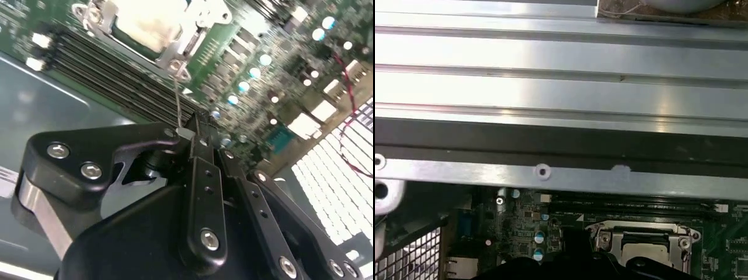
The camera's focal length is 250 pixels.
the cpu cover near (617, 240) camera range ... 209 millimetres
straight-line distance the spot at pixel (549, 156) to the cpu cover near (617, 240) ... 168 millimetres
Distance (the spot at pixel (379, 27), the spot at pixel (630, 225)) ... 313 millimetres
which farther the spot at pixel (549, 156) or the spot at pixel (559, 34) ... The spot at pixel (559, 34)
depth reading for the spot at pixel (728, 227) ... 216 millimetres
